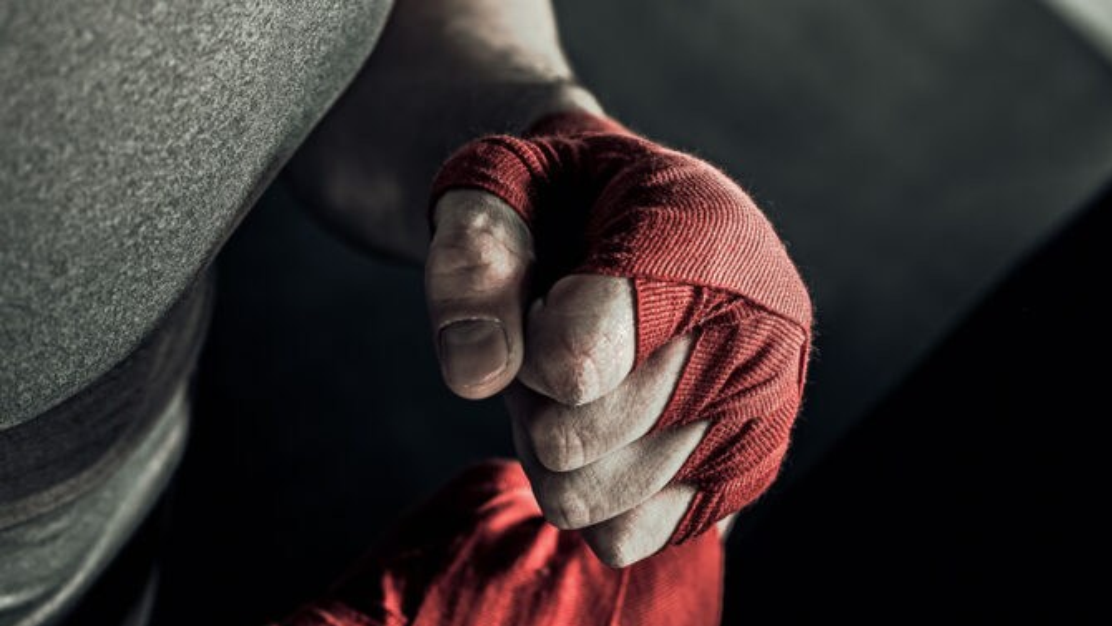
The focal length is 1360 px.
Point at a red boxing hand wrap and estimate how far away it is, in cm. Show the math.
Pixel: (673, 281)
Opposite edges: (546, 118), (785, 447)
Size in pixels = √((785 - 546)² + (447 - 118)²) = 407 px
Real size ≈ 11.8 cm
Distance = focal length · real size / size in pixels = 1360 · 11.8 / 407 = 39.4 cm
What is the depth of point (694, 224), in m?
0.381
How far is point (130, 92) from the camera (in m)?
0.346
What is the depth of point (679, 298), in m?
0.369
